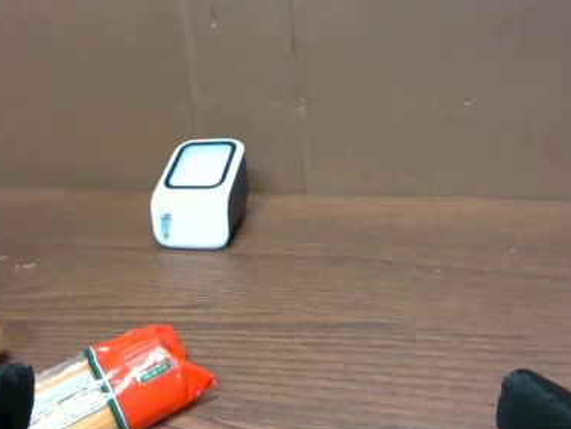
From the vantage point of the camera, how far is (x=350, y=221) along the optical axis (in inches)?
22.70

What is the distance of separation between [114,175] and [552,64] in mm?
596

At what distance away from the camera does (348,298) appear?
0.440 metres

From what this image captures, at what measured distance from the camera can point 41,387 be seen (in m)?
0.315

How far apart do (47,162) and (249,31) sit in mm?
413

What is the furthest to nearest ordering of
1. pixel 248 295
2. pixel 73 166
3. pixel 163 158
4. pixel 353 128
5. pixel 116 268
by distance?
pixel 73 166 > pixel 163 158 > pixel 353 128 > pixel 116 268 > pixel 248 295

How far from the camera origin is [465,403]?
324mm

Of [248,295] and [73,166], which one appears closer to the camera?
[248,295]

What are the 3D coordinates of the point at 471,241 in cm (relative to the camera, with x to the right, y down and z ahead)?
(18.9, 2.7, 50.9)

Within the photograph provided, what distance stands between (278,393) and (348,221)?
271mm

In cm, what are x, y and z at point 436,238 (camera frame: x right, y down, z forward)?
(15.8, 2.5, 52.2)

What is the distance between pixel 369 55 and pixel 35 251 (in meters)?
0.453

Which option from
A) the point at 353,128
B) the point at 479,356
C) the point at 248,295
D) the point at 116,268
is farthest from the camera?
the point at 353,128

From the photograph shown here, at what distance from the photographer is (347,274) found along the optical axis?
0.473 meters

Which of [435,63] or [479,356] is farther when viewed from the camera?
[435,63]

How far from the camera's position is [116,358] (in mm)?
332

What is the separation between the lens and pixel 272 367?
0.369 m

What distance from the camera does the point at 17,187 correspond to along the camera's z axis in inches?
31.22

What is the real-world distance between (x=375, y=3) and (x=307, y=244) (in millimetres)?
273

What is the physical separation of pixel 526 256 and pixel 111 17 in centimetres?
57.0

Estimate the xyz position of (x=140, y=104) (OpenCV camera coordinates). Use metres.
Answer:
(-0.204, -0.154, 0.681)

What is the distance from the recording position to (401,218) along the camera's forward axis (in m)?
0.569

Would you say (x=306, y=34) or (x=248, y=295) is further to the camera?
(x=306, y=34)
